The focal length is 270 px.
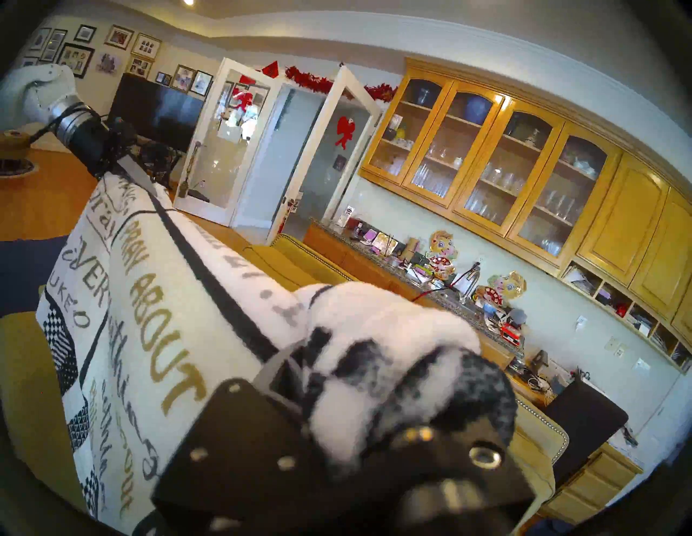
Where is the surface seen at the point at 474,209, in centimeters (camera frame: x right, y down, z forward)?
(97.1, -40.6, 185.5)

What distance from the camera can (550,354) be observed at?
1787 mm

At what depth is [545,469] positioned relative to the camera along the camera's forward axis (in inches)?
21.79

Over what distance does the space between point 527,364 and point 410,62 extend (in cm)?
258.5

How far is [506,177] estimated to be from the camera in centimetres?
173.3

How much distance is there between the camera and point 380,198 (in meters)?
2.504

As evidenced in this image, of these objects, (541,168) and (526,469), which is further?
(541,168)

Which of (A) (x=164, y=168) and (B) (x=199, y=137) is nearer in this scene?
(B) (x=199, y=137)

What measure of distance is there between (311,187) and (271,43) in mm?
2034

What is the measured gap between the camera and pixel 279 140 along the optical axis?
3342mm

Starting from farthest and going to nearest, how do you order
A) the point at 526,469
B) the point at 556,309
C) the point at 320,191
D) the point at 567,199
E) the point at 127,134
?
the point at 320,191
the point at 556,309
the point at 567,199
the point at 526,469
the point at 127,134

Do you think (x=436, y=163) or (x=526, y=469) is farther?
(x=436, y=163)

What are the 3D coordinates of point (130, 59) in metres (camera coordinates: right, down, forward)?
(-3.359, -3.292, 3.185)

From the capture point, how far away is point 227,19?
10.026ft

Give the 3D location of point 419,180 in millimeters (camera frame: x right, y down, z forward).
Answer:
(624, -673, 2052)

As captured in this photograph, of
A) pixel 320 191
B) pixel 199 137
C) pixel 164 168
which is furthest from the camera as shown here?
pixel 164 168

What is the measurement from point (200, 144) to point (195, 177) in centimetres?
44.7

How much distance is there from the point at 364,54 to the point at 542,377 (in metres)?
3.069

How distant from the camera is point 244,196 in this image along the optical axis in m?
3.591

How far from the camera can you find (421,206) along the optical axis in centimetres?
208.7

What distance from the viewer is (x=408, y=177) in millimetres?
2062

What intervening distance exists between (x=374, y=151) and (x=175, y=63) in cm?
415.9

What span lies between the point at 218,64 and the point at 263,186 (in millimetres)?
2530
